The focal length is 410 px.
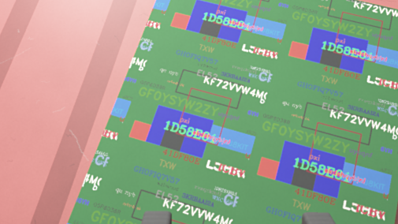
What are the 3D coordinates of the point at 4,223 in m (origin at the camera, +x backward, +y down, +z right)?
(-0.208, 0.056, -0.098)

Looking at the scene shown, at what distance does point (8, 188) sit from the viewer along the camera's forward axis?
0.702 feet

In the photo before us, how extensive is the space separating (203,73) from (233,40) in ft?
0.082

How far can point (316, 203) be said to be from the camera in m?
0.191

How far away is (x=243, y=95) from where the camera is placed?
0.688ft

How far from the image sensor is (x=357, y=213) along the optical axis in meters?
0.189

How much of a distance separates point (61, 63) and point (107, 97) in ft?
0.118

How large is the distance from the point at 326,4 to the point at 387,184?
0.100 meters

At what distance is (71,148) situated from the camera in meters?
0.220

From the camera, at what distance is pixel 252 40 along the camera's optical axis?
220 millimetres

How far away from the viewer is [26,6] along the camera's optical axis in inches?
9.88

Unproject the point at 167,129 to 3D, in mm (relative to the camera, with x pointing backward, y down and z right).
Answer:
(-205, 9, -16)

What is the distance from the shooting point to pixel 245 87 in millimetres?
211
